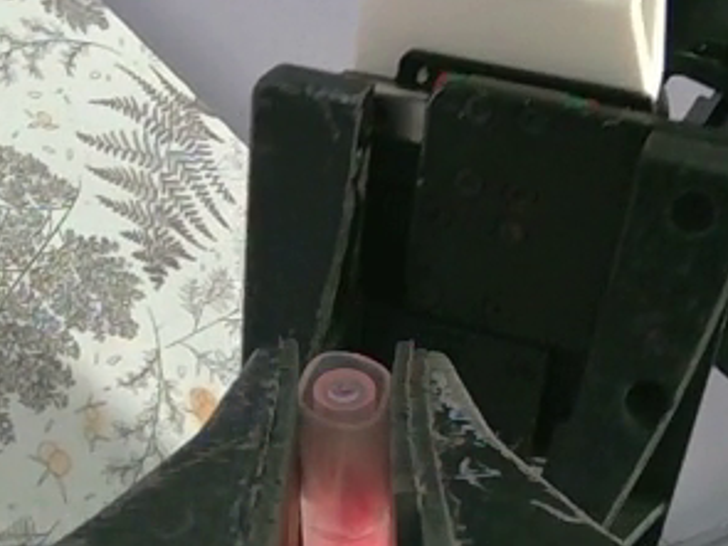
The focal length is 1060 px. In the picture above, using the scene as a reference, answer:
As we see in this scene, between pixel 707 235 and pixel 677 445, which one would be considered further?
pixel 677 445

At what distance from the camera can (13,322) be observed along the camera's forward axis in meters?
0.44

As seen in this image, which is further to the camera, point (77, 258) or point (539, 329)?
point (77, 258)

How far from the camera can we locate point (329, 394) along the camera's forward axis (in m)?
0.12

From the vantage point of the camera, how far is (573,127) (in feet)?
0.61

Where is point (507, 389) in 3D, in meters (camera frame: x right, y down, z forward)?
(0.028, 0.022, 0.208)

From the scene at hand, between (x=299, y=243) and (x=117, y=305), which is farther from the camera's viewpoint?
(x=117, y=305)

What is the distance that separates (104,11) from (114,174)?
0.406 ft

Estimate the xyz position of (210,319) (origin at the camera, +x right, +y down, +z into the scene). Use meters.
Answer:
(-0.077, 0.023, 0.535)

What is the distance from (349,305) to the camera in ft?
0.66

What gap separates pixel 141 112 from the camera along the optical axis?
58.1 centimetres

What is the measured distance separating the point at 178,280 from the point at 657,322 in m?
0.38

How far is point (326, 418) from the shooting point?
11.8cm

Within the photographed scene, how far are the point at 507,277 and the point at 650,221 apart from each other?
0.102ft

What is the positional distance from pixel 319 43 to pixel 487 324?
449 mm

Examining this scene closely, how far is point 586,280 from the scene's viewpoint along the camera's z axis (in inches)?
7.68

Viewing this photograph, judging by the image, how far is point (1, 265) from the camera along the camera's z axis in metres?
0.45
